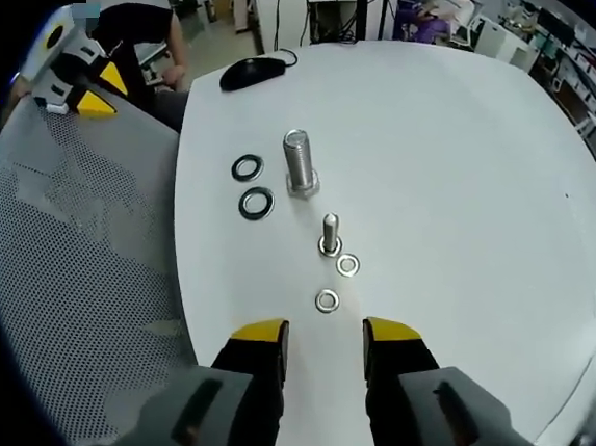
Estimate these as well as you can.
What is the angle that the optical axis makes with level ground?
About 66°
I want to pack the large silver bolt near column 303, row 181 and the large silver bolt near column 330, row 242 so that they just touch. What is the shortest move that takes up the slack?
About 0.038 metres
